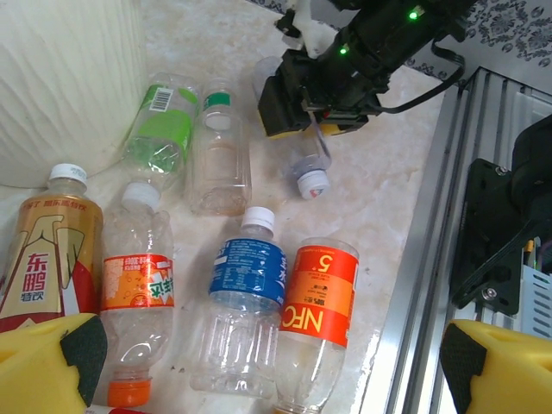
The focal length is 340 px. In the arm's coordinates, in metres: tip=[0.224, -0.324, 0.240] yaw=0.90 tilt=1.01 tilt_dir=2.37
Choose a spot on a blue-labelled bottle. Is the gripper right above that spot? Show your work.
Blue-labelled bottle: pixel (247, 285)
Spot straight below the gripper: (233, 385)
Offset right in the image ≈ 0.005 m
Offset up in the image ≈ 0.069 m
Image right, in the arm's axes = (cos(yaw), sin(yaw)) = (cos(0.90), sin(0.90)) = (0.622, 0.783)
Image up, in the arm's axes = (-sin(yaw), cos(yaw)) = (-0.783, 0.622)
Move = offset right * image right + offset up * image up = 0.005 * (0.622, 0.783) + 0.069 * (-0.783, 0.622) = (-0.051, 0.047) m
Target = tip + move = (0.224, -0.324) + (-0.051, 0.047) = (0.173, -0.277) m
Distance to move = sqrt((-0.051)^2 + 0.047^2) = 0.069 m
Lined up (within 0.02 m)? 0.069 >= 0.02, so no
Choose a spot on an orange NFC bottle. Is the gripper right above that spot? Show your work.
Orange NFC bottle: pixel (313, 336)
Spot straight below the gripper: (233, 385)
Offset right in the image ≈ 0.059 m
Offset up in the image ≈ 0.034 m
Image right, in the arm's axes = (cos(yaw), sin(yaw)) = (cos(0.90), sin(0.90)) = (0.622, 0.783)
Image up, in the arm's axes = (-sin(yaw), cos(yaw)) = (-0.783, 0.622)
Move = offset right * image right + offset up * image up = 0.059 * (0.622, 0.783) + 0.034 * (-0.783, 0.622) = (0.010, 0.067) m
Target = tip + move = (0.224, -0.324) + (0.010, 0.067) = (0.234, -0.257) m
Distance to move = sqrt(0.010^2 + 0.067^2) = 0.068 m
Lined up (within 0.02 m)? 0.068 >= 0.02, so no
